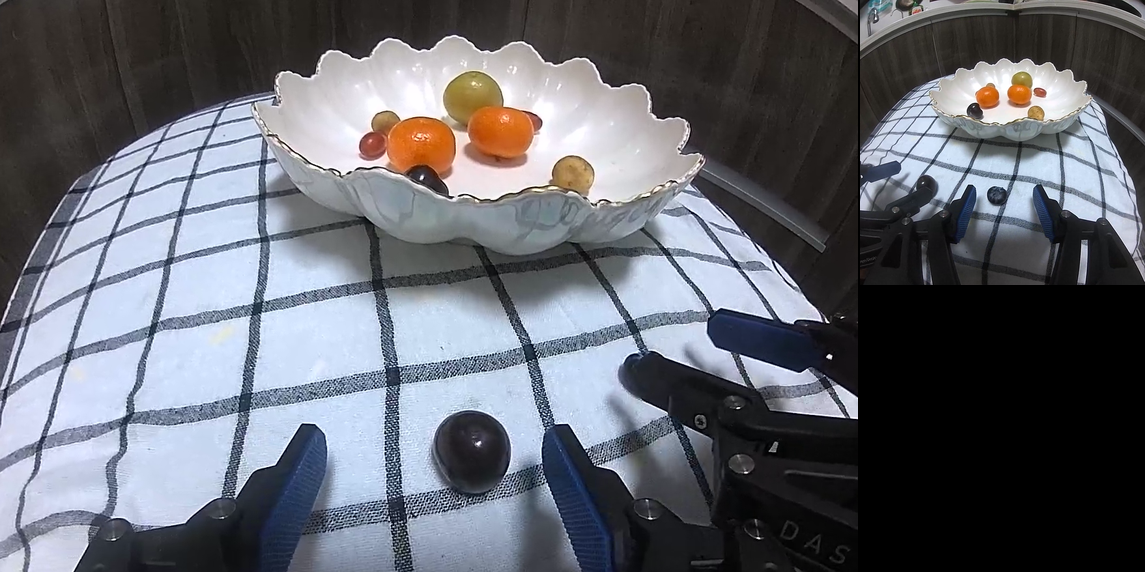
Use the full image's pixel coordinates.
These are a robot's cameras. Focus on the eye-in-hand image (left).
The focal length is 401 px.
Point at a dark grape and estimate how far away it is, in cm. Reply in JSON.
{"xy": [470, 452], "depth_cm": 12.2}
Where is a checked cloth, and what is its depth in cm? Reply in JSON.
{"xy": [210, 340], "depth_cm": 16.8}
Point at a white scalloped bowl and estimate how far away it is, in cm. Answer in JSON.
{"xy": [523, 222], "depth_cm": 15.2}
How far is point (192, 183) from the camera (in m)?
0.254
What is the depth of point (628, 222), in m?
0.171
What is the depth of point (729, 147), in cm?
43.0
